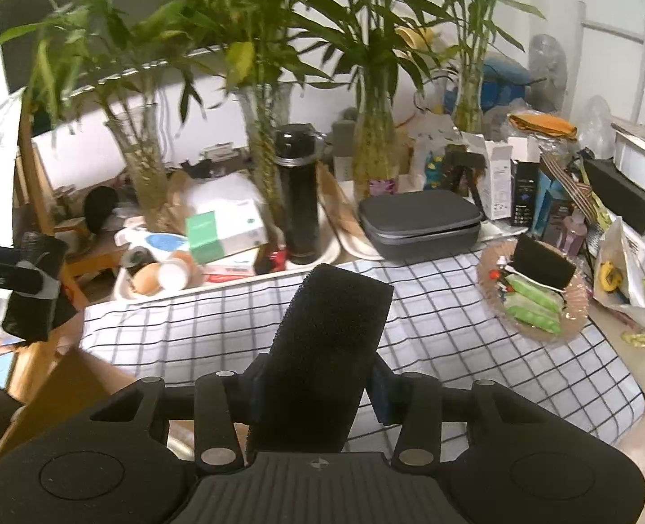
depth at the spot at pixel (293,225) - 56.7 centimeters
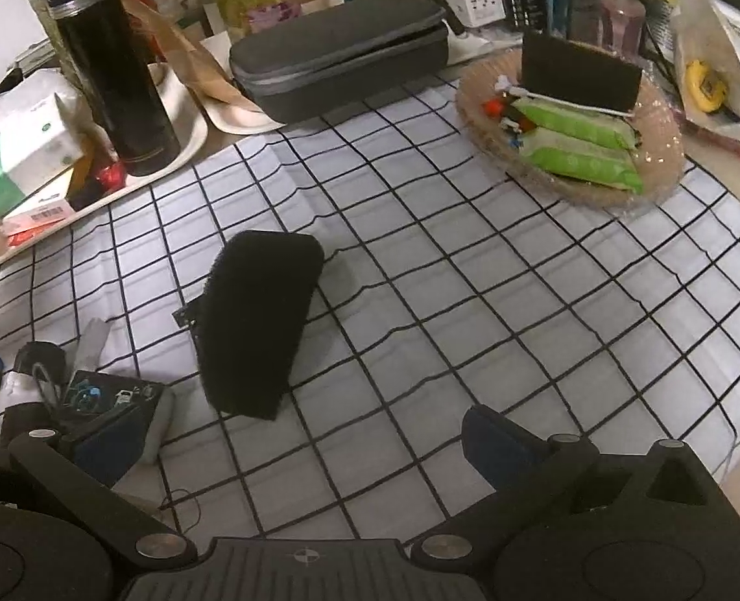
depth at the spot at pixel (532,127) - 38.3 centimeters
